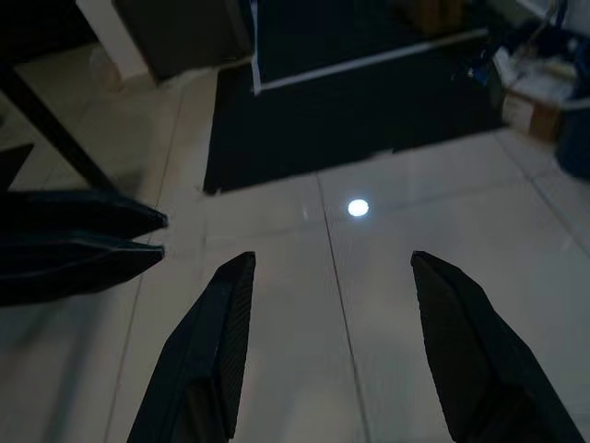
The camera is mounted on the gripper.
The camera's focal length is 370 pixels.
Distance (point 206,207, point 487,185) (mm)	794
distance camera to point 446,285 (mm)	87
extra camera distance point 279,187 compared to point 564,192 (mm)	244
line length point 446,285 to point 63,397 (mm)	1051
